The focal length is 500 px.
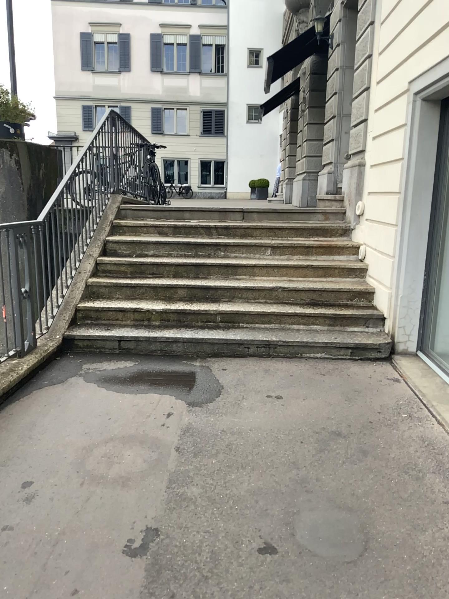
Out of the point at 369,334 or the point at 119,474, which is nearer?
the point at 119,474

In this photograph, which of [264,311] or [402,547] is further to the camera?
[264,311]

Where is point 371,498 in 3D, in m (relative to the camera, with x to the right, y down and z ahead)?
(0.68, 0.94, 2.27)

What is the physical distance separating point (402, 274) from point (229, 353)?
1.62m

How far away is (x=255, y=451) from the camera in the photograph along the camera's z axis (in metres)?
2.69

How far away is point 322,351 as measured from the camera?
430 centimetres

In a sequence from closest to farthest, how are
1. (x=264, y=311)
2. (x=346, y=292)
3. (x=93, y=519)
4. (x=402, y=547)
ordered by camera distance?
1. (x=402, y=547)
2. (x=93, y=519)
3. (x=264, y=311)
4. (x=346, y=292)

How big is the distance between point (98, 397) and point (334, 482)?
5.50ft

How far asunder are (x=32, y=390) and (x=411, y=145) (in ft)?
11.3

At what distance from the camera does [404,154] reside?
411 cm

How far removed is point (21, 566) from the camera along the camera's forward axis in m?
1.84

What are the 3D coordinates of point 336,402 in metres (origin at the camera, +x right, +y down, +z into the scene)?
(0.76, 0.74, 3.33)

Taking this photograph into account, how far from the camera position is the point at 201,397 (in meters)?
3.33

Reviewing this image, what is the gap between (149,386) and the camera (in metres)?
3.56

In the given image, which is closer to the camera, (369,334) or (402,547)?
(402,547)

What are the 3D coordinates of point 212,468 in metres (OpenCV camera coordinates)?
(-0.05, 0.89, 2.52)

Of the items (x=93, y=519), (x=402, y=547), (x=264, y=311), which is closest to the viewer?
(x=402, y=547)

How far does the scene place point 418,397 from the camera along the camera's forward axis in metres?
3.39

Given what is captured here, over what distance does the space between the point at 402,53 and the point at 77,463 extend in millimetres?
4020

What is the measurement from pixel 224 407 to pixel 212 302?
173 cm

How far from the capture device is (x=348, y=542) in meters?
1.99

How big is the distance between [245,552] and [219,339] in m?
2.39

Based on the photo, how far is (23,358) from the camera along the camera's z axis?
3.66m
